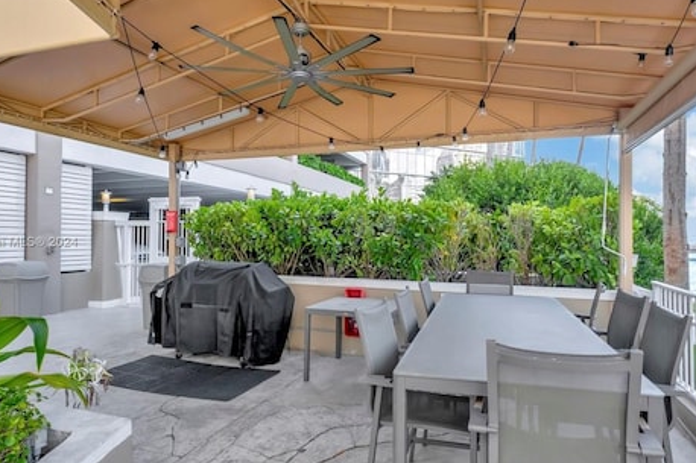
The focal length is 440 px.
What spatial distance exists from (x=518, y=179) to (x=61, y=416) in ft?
43.7

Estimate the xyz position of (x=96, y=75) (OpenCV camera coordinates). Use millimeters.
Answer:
(-2795, -1744, 5170)

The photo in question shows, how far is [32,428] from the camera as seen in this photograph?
1.93m

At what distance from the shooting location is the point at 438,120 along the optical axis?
20.0 ft

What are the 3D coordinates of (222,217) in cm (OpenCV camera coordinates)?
(-169, -18, 616)

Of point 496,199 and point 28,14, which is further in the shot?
point 496,199

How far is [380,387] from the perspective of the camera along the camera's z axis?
2058 mm

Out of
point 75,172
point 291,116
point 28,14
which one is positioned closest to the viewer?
point 28,14

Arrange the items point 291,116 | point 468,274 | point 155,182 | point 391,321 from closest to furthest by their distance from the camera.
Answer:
point 391,321, point 468,274, point 291,116, point 155,182

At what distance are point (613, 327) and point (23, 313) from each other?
8.15 metres

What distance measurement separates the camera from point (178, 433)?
3.22m

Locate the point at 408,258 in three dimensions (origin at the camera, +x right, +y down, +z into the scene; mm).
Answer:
(753, 341, 5419)

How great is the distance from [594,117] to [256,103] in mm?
4524

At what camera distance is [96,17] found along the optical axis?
286 cm

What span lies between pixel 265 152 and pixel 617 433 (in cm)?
645

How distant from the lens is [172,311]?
17.0ft

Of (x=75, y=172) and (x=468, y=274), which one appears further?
(x=75, y=172)

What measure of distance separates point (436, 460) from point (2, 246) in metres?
7.95

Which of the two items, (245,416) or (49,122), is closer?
(245,416)

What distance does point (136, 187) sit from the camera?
40.9 ft

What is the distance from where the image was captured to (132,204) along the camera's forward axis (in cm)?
1744

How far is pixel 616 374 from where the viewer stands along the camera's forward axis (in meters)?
1.38

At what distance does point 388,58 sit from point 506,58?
153 centimetres
